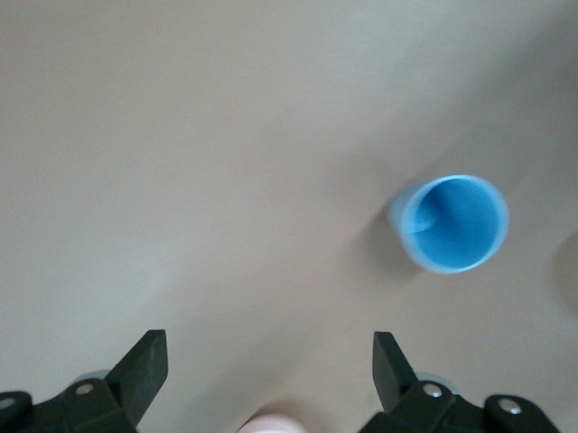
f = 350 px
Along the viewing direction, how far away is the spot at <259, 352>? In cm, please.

Approx. 42.4 cm

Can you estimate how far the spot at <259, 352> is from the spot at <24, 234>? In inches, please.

Approx. 12.2 in

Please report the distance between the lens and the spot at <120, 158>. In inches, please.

Approx. 15.4 in

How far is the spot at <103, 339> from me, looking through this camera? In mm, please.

Approx. 426 mm

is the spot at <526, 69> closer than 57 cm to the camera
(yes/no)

Yes

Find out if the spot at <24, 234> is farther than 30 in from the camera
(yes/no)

No

